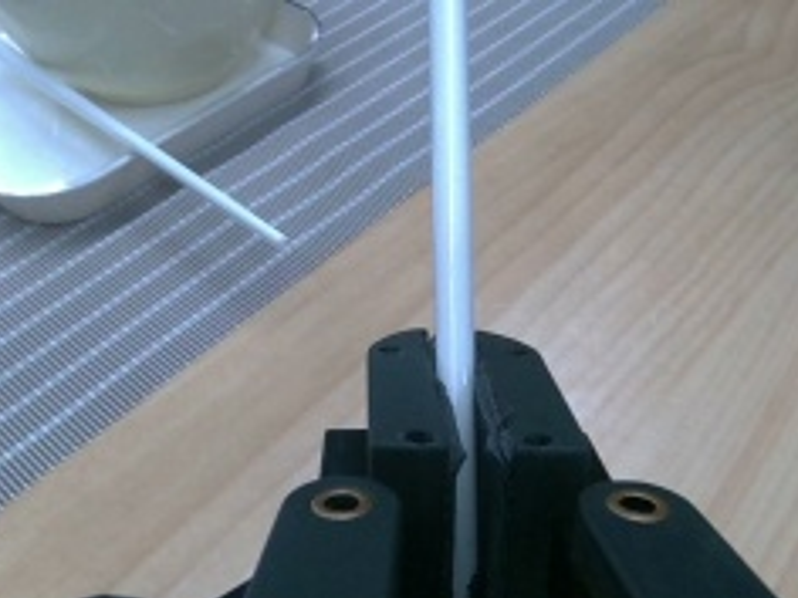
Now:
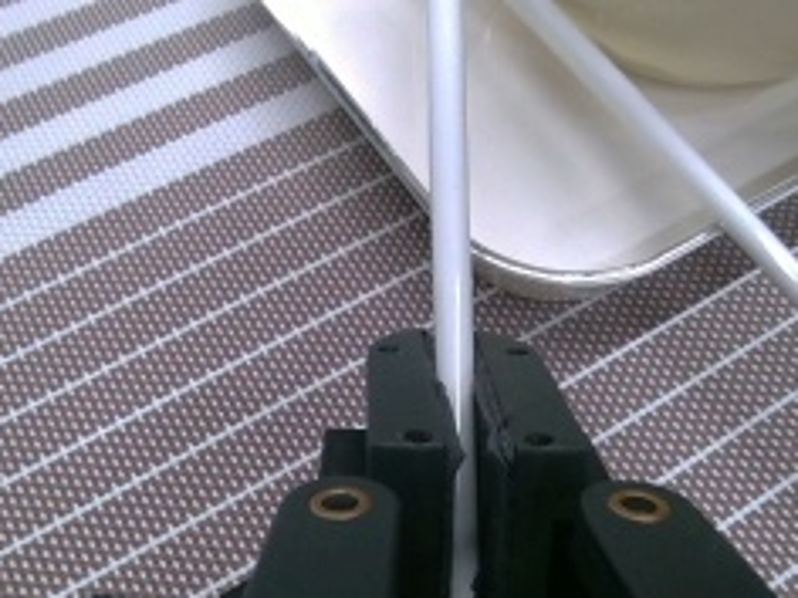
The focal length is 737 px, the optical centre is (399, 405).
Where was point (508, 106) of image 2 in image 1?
[44, 136]
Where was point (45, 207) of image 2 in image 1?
out of view
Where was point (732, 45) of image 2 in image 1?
[142, 71]
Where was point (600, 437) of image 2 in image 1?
[95, 279]
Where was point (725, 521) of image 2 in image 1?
[167, 300]
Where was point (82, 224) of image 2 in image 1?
out of view
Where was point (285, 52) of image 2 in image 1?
out of view
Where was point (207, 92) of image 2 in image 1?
out of view
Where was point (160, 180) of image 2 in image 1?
out of view
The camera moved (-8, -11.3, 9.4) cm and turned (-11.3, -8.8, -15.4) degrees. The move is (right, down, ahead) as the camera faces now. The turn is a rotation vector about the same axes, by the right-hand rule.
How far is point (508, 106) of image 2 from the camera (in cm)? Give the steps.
Match in image 1: (44, 136)
Lens distortion: small
With the camera's turn undone = (44, 136) rotated by (11.3, 8.8, 15.4) degrees = (250, -100)
Parallax in x = 250 - 508 = -258 px
Pixels from centre = 250 - 399 = -149 px
Depth = (focal length × move right - pixels from centre × move ahead) / parallax = (737 × (-8) - (-149) × 9.4) / (-258) = (-5896 - (-1400.6)) / (-258) = -4495.4 / (-258) = 17.4 cm
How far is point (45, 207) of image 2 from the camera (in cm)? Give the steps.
Match in image 1: out of view, so can't triangulate
Depth ≈ 16.4 cm
